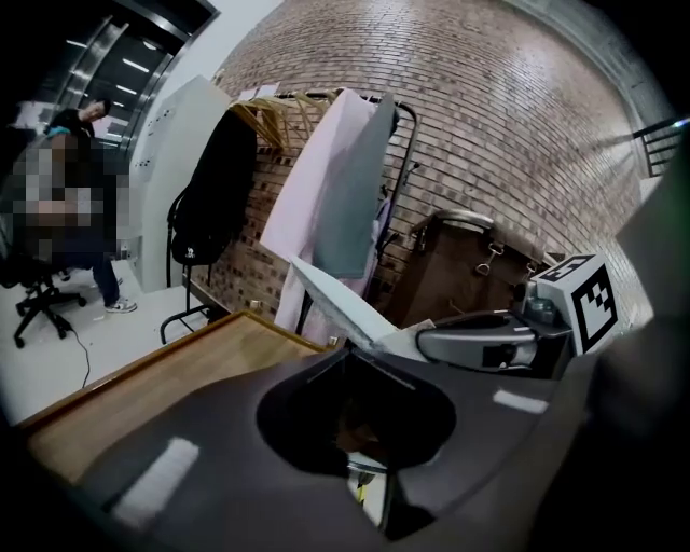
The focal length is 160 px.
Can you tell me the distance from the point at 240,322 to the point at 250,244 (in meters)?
0.77

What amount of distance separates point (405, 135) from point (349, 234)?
30.67 inches

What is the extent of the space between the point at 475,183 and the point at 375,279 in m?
0.73

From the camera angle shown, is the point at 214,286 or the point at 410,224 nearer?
the point at 410,224

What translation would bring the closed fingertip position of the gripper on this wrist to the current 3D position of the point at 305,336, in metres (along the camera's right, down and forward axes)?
(-0.139, 0.167, 0.405)

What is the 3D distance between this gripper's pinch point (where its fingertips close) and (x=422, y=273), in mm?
295

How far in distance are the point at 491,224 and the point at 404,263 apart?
1.797ft

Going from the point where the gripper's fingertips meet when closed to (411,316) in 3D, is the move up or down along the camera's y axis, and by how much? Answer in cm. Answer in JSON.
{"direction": "down", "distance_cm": 4.7}

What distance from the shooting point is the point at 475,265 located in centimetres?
27.3

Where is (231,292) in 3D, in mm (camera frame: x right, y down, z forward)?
(-855, 162, 1078)

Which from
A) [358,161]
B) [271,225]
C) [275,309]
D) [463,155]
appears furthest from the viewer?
[275,309]

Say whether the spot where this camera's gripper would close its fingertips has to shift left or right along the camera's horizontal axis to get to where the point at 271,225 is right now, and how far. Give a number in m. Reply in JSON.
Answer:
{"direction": "left", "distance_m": 0.192}

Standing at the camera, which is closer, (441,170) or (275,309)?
(441,170)

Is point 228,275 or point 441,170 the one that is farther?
point 228,275

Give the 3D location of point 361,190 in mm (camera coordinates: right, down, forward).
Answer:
(36, -174, 326)

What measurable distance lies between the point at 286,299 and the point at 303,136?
37.16 inches

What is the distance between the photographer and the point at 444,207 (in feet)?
2.27

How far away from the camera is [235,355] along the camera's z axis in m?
0.27

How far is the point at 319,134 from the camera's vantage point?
33.2 cm

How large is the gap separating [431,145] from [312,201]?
778mm

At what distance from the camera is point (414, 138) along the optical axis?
0.49 meters

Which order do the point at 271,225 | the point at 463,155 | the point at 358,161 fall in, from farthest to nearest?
the point at 463,155 → the point at 271,225 → the point at 358,161

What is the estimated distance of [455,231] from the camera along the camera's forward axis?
0.979 ft

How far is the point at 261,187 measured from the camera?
2.955 feet

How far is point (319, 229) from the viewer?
33.4 centimetres

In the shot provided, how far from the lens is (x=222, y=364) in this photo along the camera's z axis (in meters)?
0.23

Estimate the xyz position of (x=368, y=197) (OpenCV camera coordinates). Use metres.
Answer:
(0.051, -0.160, 0.334)
